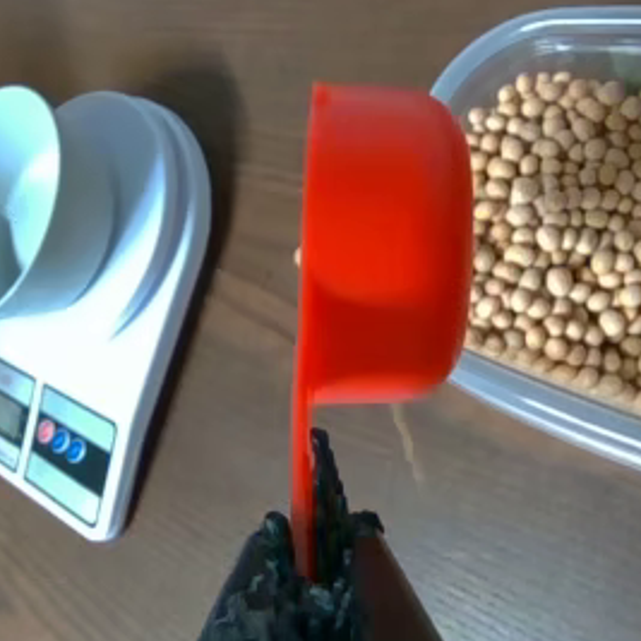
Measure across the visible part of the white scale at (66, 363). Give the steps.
Physical span ≈ 21.7 cm
Edges: (29, 496), (145, 102)
Span in the image = sqrt((145 - 29)^2 + (496 - 102)^2) = 411 px
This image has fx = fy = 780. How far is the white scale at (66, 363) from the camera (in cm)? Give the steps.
Distance = focal length * physical span / span in the image = 780 * 21.7 / 411 = 41.2 cm
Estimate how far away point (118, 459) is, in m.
0.377
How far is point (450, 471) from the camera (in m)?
0.298
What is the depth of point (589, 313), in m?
0.231
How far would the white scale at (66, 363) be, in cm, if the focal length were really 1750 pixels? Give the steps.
Distance = focal length * physical span / span in the image = 1750 * 21.7 / 411 = 92.4 cm
